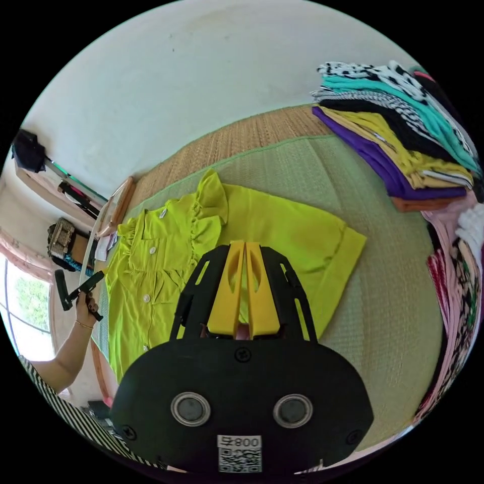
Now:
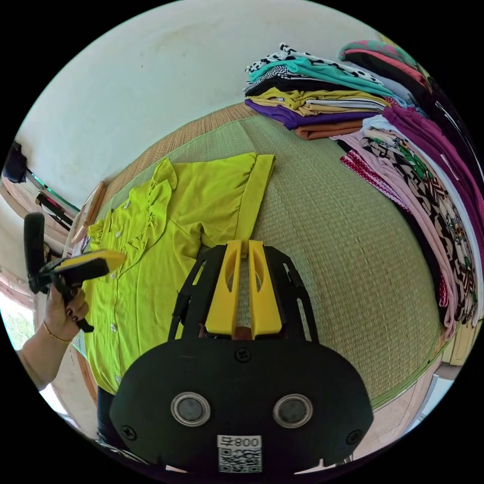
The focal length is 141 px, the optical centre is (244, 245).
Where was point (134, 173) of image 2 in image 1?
[168, 178]
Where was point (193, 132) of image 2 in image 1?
[243, 139]
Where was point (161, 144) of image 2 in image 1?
[200, 146]
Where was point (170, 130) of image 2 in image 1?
[212, 128]
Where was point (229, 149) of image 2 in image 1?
[301, 193]
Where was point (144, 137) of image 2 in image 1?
[180, 133]
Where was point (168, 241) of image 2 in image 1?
hidden
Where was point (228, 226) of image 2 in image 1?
hidden
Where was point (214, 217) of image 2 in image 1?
hidden
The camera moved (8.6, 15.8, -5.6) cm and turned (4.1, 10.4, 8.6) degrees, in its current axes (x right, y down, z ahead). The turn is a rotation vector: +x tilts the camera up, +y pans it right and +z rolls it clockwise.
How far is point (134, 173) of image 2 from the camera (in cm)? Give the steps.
Same point in image 1: (168, 178)
Lens distortion: too large to triangulate
Depth by eye ≈ 50.2 cm
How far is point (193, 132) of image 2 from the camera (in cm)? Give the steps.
Same point in image 1: (243, 139)
Lens distortion: too large to triangulate
Depth by eye ≈ 44.8 cm
